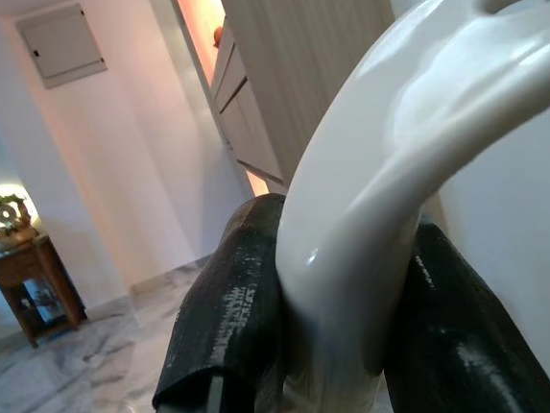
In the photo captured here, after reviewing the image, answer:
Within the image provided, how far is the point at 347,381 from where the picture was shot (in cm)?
7.0

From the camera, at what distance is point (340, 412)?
0.078 meters

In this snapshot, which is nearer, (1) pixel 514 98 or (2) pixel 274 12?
(1) pixel 514 98

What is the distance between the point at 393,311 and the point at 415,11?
0.053 metres

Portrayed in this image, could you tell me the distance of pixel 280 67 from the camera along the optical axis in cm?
99.2

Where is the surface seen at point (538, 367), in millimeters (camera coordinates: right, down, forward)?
(41, 25, 61)

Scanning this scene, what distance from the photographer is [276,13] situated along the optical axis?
3.148 ft

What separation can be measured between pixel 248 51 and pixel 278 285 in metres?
1.001

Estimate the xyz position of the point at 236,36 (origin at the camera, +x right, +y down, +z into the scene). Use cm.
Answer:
(-9.5, -42.0, 96.2)

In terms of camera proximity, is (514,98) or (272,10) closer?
(514,98)

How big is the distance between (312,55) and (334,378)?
1.019 metres

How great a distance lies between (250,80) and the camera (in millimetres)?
996

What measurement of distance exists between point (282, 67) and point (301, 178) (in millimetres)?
995

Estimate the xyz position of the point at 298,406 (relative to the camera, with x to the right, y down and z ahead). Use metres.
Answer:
(0.005, 0.039, 0.076)

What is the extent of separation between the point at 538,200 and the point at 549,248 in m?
0.108

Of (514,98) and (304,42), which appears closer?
(514,98)

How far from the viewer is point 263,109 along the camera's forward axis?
1.016 meters

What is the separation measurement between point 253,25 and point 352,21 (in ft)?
0.834

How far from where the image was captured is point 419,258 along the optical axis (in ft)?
0.206

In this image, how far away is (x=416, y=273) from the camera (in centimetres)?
6.2

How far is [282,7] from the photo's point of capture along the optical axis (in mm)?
957
